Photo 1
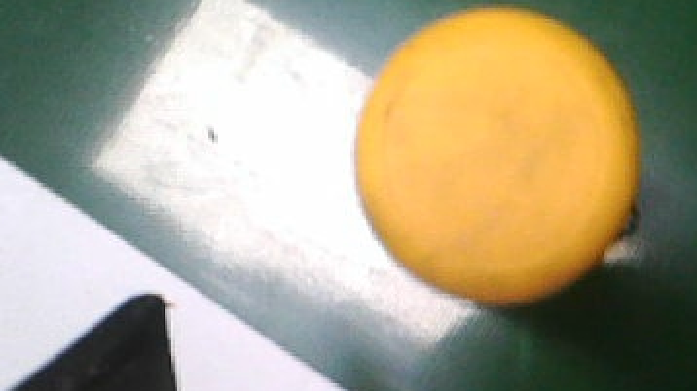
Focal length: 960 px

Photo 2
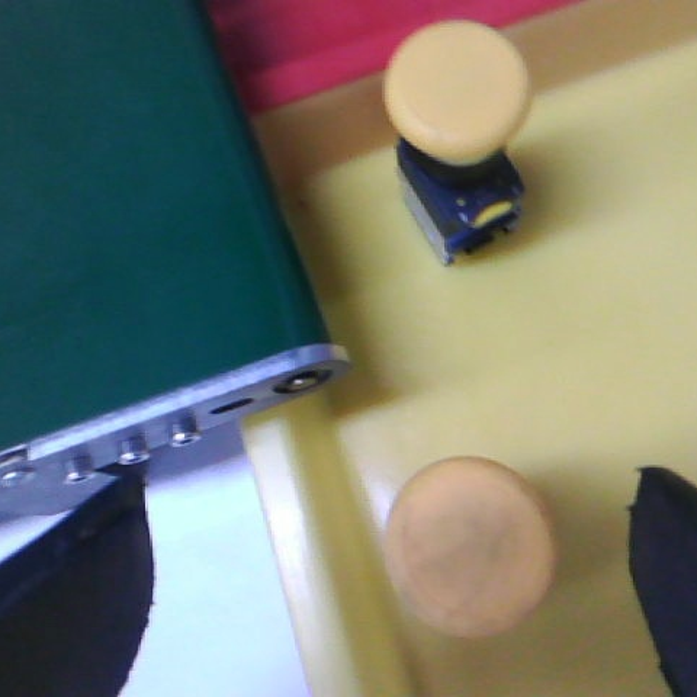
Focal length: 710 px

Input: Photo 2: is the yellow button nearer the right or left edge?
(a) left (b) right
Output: b
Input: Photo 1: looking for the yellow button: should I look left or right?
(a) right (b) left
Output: a
